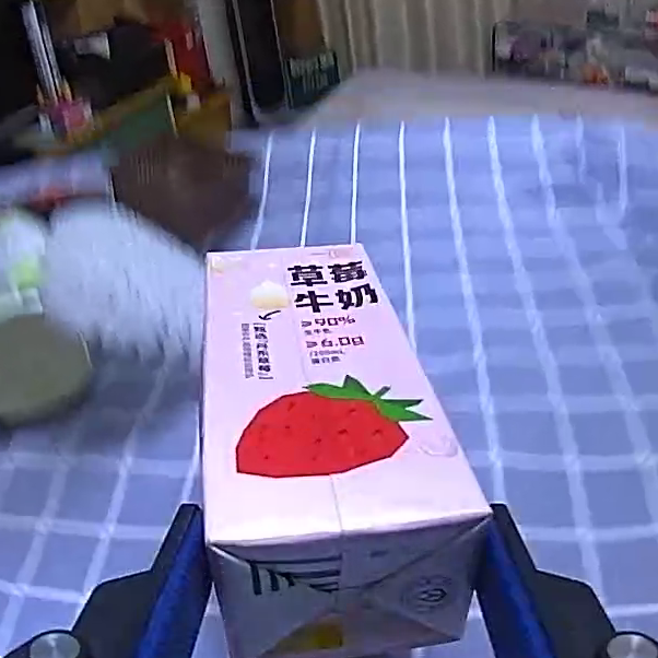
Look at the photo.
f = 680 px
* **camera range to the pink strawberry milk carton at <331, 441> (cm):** 11.2
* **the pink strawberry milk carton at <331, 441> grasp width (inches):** 1.7
